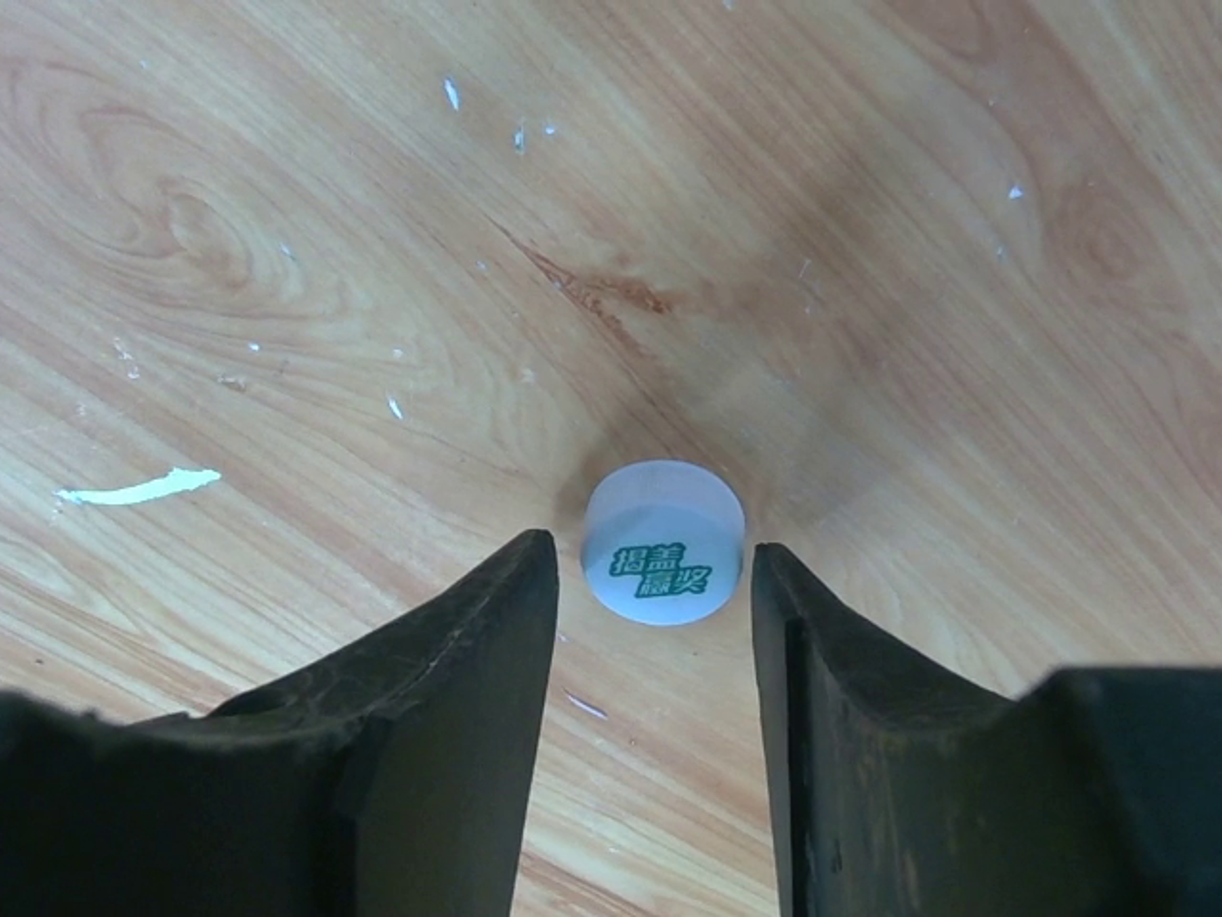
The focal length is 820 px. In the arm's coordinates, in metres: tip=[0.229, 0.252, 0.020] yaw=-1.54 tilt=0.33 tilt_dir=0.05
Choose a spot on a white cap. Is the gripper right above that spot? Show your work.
White cap: at (665, 524)
Going straight down, the gripper lands at: (650, 552)
Offset right in the image ≈ 0.003 m
Offset up in the image ≈ 0.010 m
Image right, in the arm's axes = (cos(yaw), sin(yaw)) = (cos(-1.54), sin(-1.54)) = (0.031, -1.000)
Image up, in the arm's axes = (-sin(yaw), cos(yaw)) = (1.000, 0.031)
Move = offset right × image right + offset up × image up = 0.003 × (0.031, -1.000) + 0.010 × (1.000, 0.031) = (0.010, -0.003) m
Goal = tip + move = (0.229, 0.252) + (0.010, -0.003) = (0.239, 0.249) m
Distance to move = √(0.010² + (-0.003)²) = 0.010 m
Lined up (within 0.02 m)? 0.010 < 0.02, so yes
